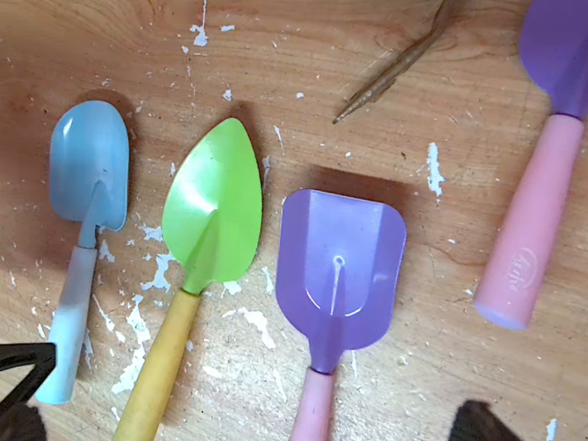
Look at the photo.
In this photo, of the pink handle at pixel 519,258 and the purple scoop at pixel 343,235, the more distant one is the purple scoop.
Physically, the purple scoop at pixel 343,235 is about 10 cm in length.
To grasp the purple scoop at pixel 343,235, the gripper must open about 7 cm.
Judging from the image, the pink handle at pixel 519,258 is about 10 cm long.
